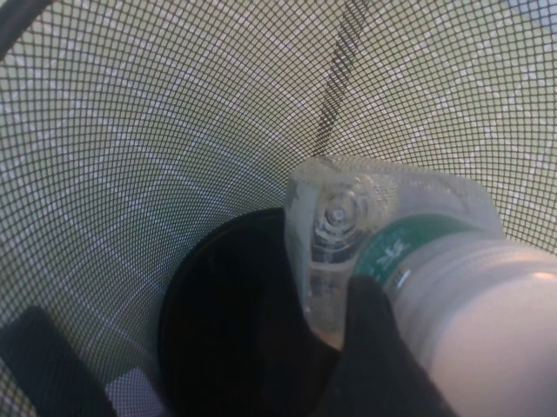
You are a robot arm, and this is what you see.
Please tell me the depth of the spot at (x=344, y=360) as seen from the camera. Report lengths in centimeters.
8cm.
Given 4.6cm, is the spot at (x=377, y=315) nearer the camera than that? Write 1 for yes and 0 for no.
0
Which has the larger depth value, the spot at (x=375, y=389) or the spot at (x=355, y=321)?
The spot at (x=355, y=321).
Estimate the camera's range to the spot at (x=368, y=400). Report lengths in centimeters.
6cm.
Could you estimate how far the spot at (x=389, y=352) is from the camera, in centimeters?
8cm.
